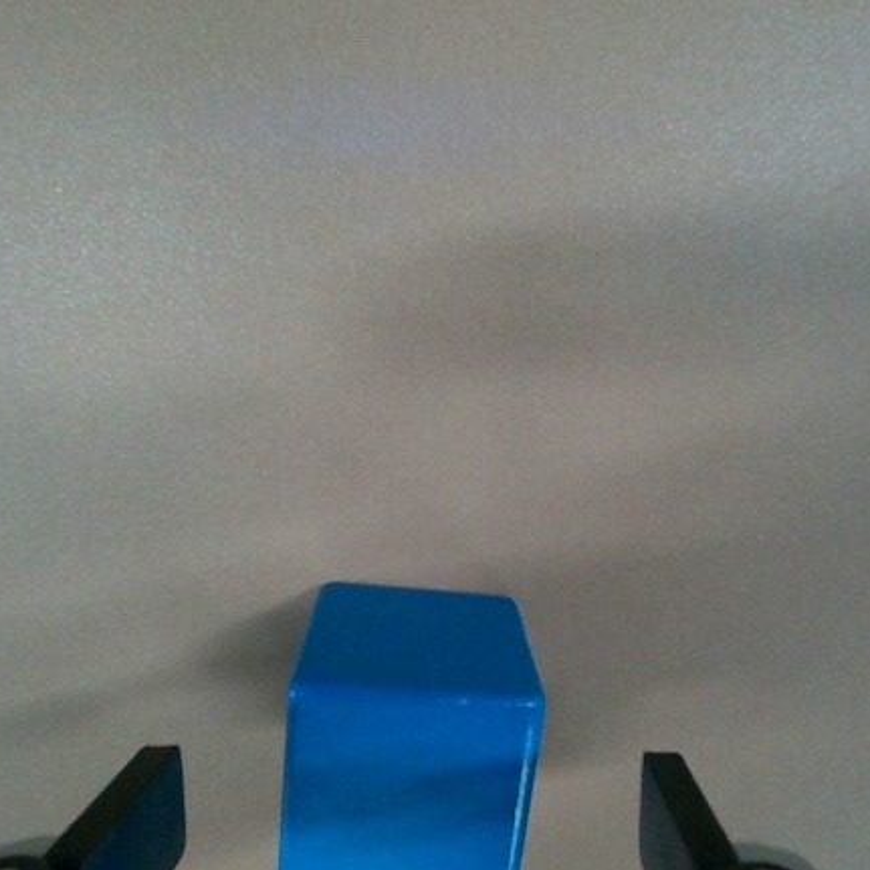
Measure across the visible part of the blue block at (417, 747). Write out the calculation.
Actual size: about 4.9 cm
Edges: (288, 739), (538, 755)
Size in pixels = sqrt((538 - 288)^2 + (755 - 739)^2) = 251 px
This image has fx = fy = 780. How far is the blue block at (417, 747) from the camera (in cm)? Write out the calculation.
Distance from the camera = focal length * actual size / size in pixels = 780 * 4.9 / 251 = 15.2 cm
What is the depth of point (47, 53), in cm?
15.5
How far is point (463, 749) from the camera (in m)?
0.152
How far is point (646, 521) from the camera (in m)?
0.193
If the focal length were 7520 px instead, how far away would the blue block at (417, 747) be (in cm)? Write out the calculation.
Distance from the camera = focal length * actual size / size in pixels = 7520 * 4.9 / 251 = 146.8 cm
